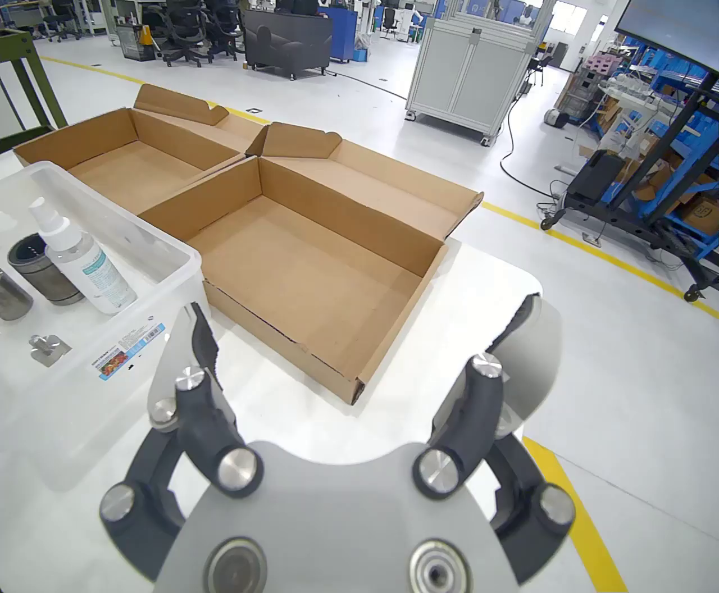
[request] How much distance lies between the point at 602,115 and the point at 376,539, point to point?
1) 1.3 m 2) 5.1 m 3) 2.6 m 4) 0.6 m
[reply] 2
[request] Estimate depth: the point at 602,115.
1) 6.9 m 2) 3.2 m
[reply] 2
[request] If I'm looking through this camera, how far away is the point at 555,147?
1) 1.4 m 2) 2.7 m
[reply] 2
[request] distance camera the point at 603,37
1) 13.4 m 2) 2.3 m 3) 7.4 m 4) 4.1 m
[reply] 4
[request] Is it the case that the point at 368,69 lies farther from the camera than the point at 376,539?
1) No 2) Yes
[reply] 2
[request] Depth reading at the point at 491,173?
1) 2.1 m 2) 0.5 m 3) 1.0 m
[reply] 1
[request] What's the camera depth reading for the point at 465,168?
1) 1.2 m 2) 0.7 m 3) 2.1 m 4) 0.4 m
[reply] 3
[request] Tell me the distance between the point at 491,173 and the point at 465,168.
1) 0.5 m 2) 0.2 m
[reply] 2
